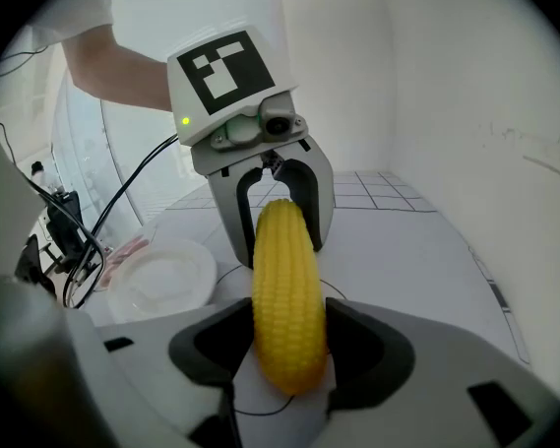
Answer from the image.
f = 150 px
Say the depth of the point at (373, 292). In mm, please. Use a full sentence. The distance from the camera to the point at (373, 292) is 104 mm.
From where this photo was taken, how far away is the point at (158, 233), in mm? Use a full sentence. From the lens, the point at (158, 233) is about 234 mm away.
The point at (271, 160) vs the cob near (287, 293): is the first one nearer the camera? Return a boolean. False
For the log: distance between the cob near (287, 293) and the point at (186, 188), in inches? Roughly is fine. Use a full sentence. The direct distance between the cob near (287, 293) and the point at (186, 188) works out to 26 in.
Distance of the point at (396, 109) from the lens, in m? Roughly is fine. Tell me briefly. The point at (396, 109) is at a depth of 0.26 m.
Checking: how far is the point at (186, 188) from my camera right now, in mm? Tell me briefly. The depth of the point at (186, 188) is 578 mm.
